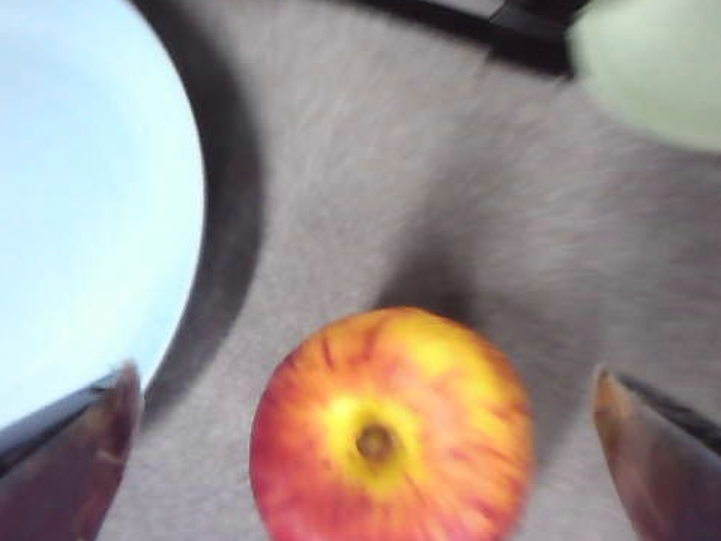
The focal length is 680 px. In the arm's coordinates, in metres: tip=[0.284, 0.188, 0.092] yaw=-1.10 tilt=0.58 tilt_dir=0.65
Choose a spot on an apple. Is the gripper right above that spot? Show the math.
Apple: at (394, 444)
Where the gripper would land: (379, 385)
Error right in the picture ~ 0.003 m
Error up in the picture ~ -0.013 m
Picture right, in the arm's axes = (cos(yaw), sin(yaw)) = (cos(-1.10), sin(-1.10)) = (0.454, -0.891)
Picture up, in the arm's axes = (-sin(yaw), cos(yaw)) = (0.891, 0.454)
Move = error right * picture right + error up * picture up = 0.003 * (0.454, -0.891) + (-0.013) * (0.891, 0.454) = (-0.010, -0.009) m
Target = tip + move = (0.284, 0.188) + (-0.010, -0.009) = (0.274, 0.179) m
Distance to move = sqrt((-0.010)**2 + (-0.009)**2) = 0.013 m
Lined up (within 0.02 m)? 0.013 < 0.02, so yes
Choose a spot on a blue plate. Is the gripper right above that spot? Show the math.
Blue plate: at (12, 194)
Where the gripper would land: (379, 385)
Error right in the picture ~ -0.134 m
Error up in the picture ~ 0.066 m
Picture right, in the arm's axes = (cos(yaw), sin(yaw)) = (cos(-1.10), sin(-1.10)) = (0.454, -0.891)
Picture up, in the arm's axes = (-sin(yaw), cos(yaw)) = (0.891, 0.454)
Move = error right * picture right + error up * picture up = -0.134 * (0.454, -0.891) + 0.066 * (0.891, 0.454) = (-0.002, 0.149) m
Target = tip + move = (0.284, 0.188) + (-0.002, 0.149) = (0.282, 0.337) m
Distance to move = sqrt((-0.002)**2 + 0.149**2) = 0.149 m
Lined up (within 0.02 m)? 0.149 >= 0.02, so no
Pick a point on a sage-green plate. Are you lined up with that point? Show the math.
Sage-green plate: at (718, 24)
Where the gripper would land: (379, 385)
Error right in the picture ~ 0.088 m
Error up in the picture ~ 0.096 m
Picture right, in the arm's axes = (cos(yaw), sin(yaw)) = (cos(-1.10), sin(-1.10)) = (0.454, -0.891)
Picture up, in the arm's axes = (-sin(yaw), cos(yaw)) = (0.891, 0.454)
Move = error right * picture right + error up * picture up = 0.088 * (0.454, -0.891) + 0.096 * (0.891, 0.454) = (0.125, -0.035) m
Target = tip + move = (0.284, 0.188) + (0.125, -0.035) = (0.409, 0.153) m
Distance to move = sqrt(0.125**2 + (-0.035)**2) = 0.130 m
Lined up (within 0.02 m)? 0.130 >= 0.02, so no
